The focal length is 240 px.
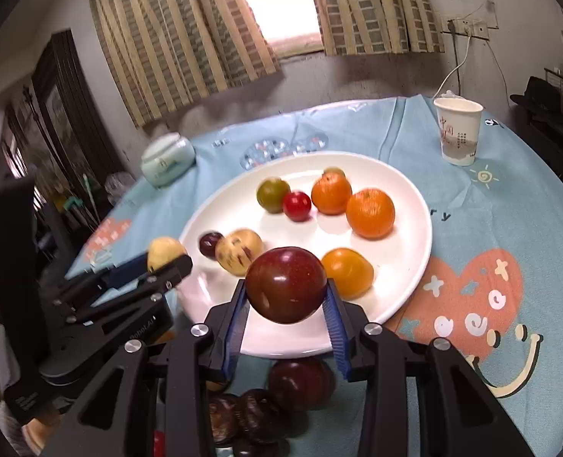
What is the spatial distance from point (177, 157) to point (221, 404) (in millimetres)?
477

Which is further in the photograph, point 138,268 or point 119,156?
point 119,156

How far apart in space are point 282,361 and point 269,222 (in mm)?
170

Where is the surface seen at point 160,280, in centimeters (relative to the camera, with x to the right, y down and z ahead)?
(-8.1, 3.5, 14.0)

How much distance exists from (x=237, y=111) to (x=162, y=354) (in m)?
1.145

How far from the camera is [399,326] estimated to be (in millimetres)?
150

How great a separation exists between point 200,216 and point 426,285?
10.05 inches

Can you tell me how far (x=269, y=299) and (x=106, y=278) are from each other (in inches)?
5.58

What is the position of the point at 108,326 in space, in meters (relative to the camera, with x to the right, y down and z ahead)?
(-0.084, 0.048, 0.084)

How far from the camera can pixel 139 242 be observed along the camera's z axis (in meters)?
0.342

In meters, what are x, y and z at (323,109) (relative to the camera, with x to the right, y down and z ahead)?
(0.098, -0.281, 0.496)

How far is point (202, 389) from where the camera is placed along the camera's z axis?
0.051 m

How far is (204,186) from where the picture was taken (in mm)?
396

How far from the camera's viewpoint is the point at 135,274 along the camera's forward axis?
17.1cm

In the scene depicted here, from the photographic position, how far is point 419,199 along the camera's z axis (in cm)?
19.0

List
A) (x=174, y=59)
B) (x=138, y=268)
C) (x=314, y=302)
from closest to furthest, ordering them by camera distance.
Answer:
(x=314, y=302) → (x=138, y=268) → (x=174, y=59)

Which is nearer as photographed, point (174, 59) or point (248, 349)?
point (248, 349)

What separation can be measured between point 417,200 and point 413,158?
13.2 cm

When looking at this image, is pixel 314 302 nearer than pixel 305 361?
Yes

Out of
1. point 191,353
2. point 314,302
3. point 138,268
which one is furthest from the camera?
point 138,268

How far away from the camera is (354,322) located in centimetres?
8.2

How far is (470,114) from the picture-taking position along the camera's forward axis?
0.620ft

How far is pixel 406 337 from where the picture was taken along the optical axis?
14.2 cm
